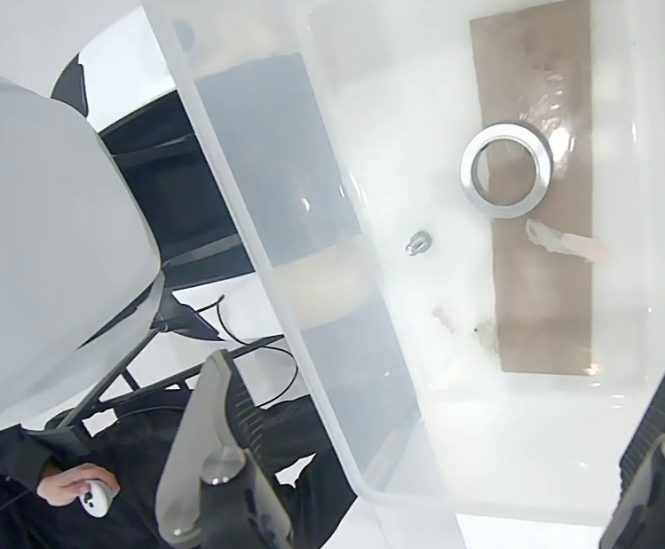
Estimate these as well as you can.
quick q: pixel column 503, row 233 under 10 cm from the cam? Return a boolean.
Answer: False
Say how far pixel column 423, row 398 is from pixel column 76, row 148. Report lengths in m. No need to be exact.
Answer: Around 0.30 m, point to point.
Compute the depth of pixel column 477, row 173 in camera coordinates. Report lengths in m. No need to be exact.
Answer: Pixel column 477, row 173 sits about 0.24 m away.
